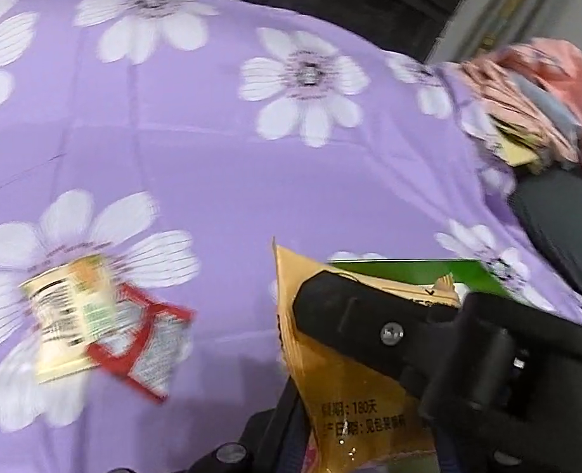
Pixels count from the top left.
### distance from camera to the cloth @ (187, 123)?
That's 54.8 centimetres.

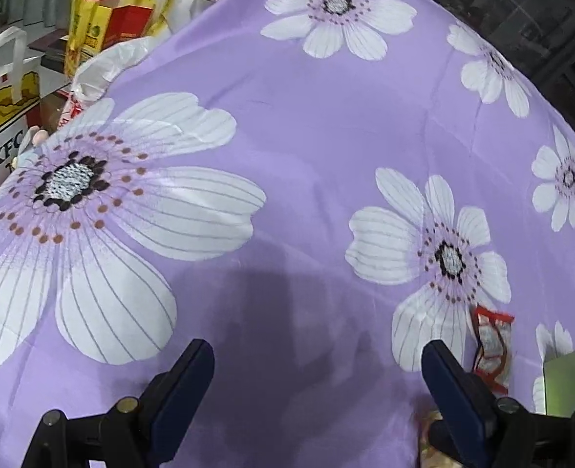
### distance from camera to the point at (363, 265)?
That's 22.0 centimetres.

